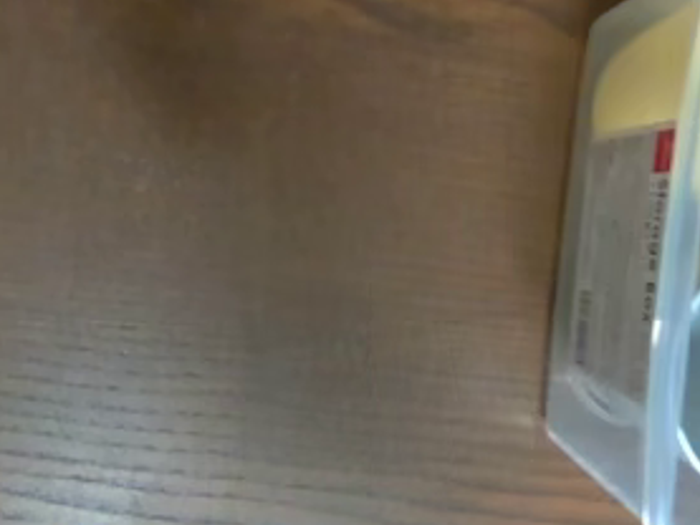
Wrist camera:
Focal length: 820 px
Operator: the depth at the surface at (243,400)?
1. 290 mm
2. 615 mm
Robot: 1
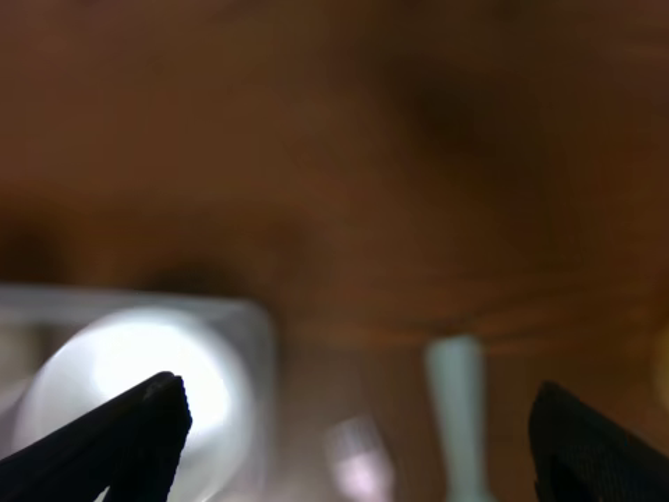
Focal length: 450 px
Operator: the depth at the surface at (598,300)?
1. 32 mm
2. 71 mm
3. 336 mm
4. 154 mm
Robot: 3
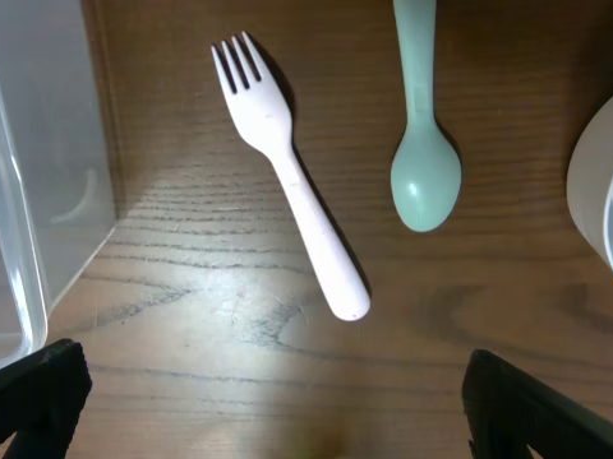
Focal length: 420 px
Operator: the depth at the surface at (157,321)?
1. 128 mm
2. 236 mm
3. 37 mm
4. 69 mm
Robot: 2
